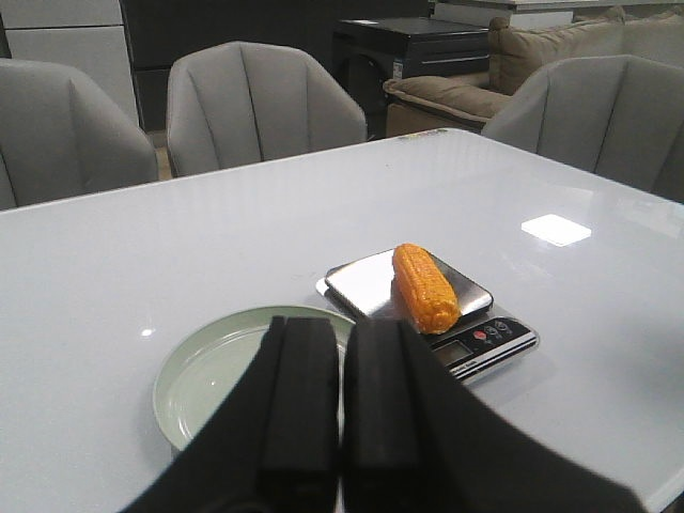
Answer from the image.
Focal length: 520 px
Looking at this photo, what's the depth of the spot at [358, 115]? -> 126.6 cm
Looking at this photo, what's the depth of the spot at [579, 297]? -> 60.3 cm
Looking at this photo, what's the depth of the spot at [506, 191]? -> 87.5 cm
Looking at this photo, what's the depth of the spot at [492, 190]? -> 87.9 cm
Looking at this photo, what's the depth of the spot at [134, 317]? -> 56.0 cm
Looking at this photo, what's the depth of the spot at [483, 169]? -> 97.0 cm
